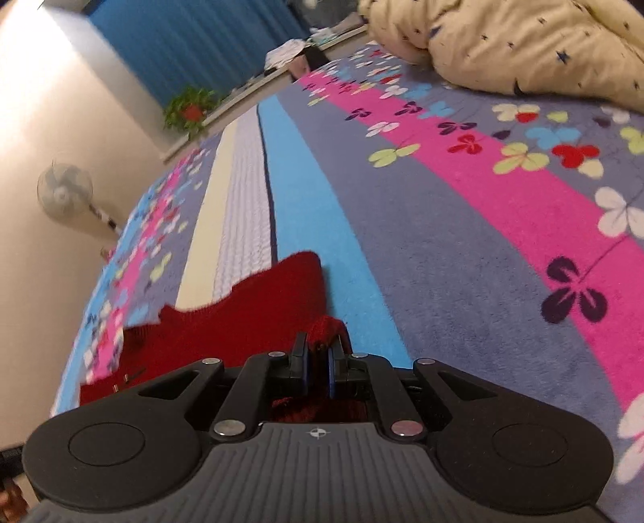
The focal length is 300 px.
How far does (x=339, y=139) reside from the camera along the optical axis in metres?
0.543

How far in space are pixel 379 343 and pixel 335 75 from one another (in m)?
1.085

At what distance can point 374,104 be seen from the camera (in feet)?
1.956

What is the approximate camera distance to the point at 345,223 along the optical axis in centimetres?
35.7

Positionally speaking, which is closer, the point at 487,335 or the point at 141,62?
the point at 487,335

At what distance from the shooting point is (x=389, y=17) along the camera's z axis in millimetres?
430

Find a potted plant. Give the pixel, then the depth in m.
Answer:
(188, 108), 1.756 m

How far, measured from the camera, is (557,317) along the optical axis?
6.50 inches

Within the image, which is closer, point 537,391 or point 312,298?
point 537,391

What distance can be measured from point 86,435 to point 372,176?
16.25 inches

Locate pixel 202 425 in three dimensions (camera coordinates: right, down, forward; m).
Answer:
(-0.030, 0.040, 0.067)

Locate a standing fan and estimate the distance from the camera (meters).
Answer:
[65, 193], 1.384 meters

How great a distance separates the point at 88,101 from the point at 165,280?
1863 millimetres

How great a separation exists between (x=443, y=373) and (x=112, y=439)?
0.089 metres

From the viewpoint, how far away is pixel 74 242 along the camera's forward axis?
1604 mm

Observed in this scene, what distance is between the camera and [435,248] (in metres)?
0.265

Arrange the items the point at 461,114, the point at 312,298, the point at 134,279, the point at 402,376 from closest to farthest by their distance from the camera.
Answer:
the point at 402,376 → the point at 312,298 → the point at 461,114 → the point at 134,279

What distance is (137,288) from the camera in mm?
613

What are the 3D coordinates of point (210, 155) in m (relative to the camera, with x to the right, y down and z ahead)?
(-0.410, -0.433, 1.039)
